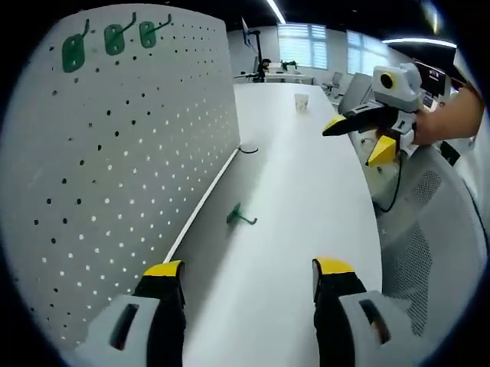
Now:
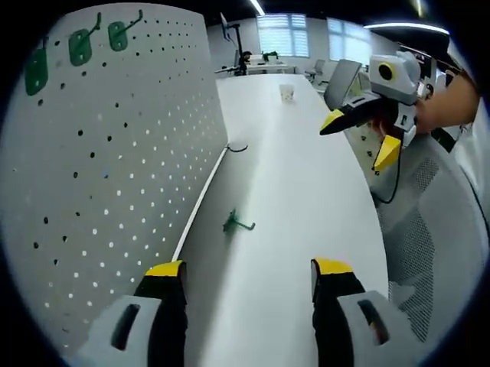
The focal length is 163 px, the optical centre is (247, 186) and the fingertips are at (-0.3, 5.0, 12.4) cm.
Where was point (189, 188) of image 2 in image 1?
[192, 189]
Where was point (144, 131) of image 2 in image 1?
[163, 122]
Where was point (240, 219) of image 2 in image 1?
[243, 214]
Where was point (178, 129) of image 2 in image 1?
[194, 125]
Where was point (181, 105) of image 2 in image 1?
[199, 103]
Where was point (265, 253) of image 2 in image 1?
[264, 247]
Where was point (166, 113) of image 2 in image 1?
[185, 108]
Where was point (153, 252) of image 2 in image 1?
[149, 246]
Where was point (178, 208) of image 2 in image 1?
[178, 207]
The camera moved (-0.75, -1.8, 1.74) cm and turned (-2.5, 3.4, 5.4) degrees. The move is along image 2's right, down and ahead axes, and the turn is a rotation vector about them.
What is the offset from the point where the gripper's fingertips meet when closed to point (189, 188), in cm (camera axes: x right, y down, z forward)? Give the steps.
In image 1: (192, 189)
Lens distortion: small
With the camera's turn undone = (192, 189) rotated by (2.5, -3.4, -5.4) degrees = (181, 188)
Shift in x = 181 - 189 = -8 px, too small to triangulate
Depth by eye ≈ 27.5 cm
Right of the camera ≈ -10.2 cm
Down from the camera ≈ 0.3 cm
From the fingertips = (right, down, depth) - fingertips = (-10.2, 0.3, 27.5) - (-0.3, 5.0, 12.4) = (-9.9, -4.7, 15.1) cm
Would closing now pinch that exact spot? no
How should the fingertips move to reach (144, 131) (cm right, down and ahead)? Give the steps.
In image 1: (163, 122)
Lens distortion: noticeable, but triangulation still works here
With the camera's turn undone = (163, 122) rotated by (2.5, -3.4, -5.4) degrees = (142, 120)
Shift in y = 120 - 131 = -11 px
Pixels from centre = 120 - 186 = -66 px
Depth = (focal length * move down - pixels from centre * move ahead) / shift = (163 * (-1.8) - (-66) * 1.74) / (-11) = (-293.4 - (-114.84)) / (-11) = -178.56 / (-11) = 16.2 cm
Right of the camera ≈ -12.7 cm
Down from the camera ≈ -6.9 cm
From the fingertips = (right, down, depth) - fingertips = (-12.7, -6.9, 16.2) - (-0.3, 5.0, 12.4) = (-12.4, -11.9, 3.8) cm
Would closing now pinch that exact spot? no
